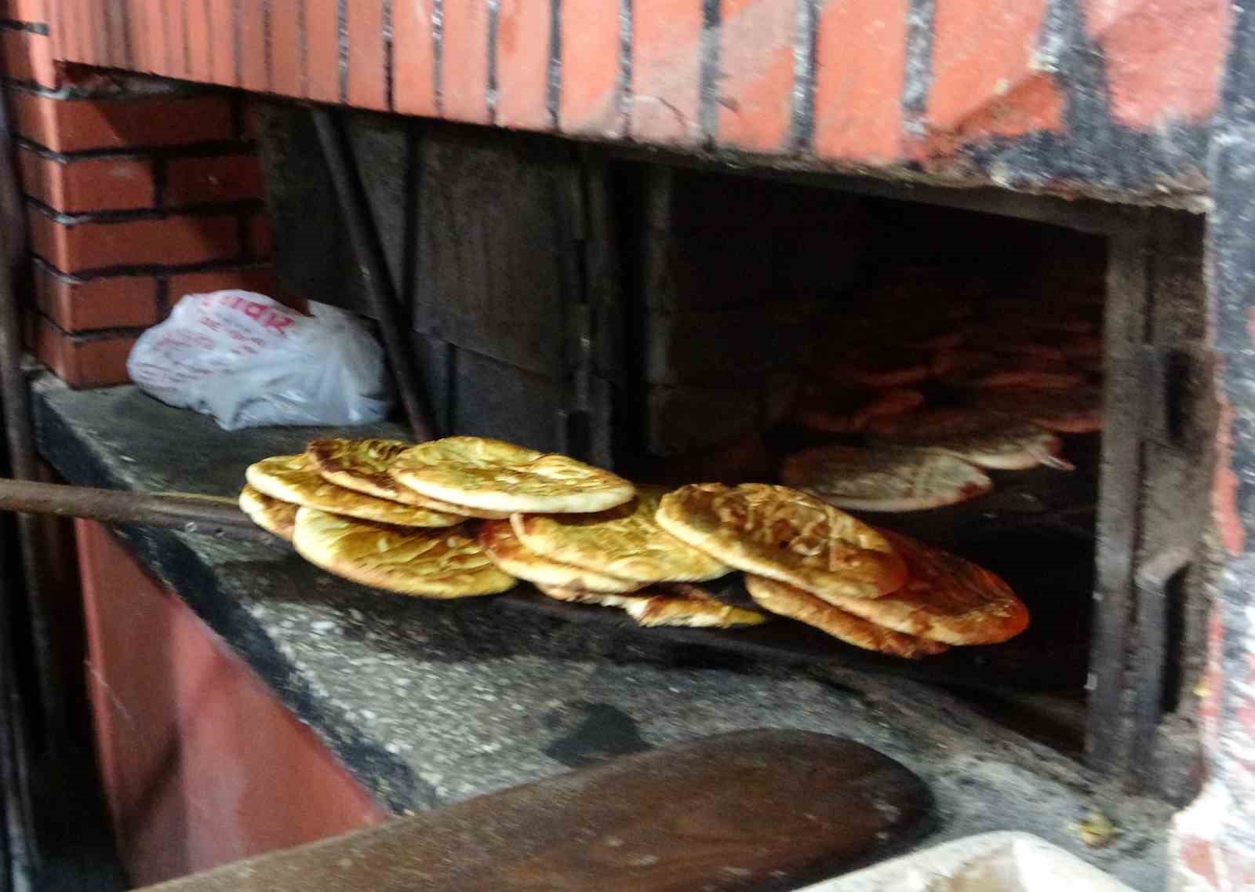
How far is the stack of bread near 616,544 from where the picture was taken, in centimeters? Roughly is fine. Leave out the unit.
176
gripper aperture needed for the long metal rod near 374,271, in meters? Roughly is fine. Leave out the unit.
0.03
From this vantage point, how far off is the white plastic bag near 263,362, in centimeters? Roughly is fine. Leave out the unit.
246
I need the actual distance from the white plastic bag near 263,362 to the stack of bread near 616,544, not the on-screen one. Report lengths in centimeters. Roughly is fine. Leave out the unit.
86
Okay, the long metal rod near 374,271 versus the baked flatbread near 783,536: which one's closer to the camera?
baked flatbread
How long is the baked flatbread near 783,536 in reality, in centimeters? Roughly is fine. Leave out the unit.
23
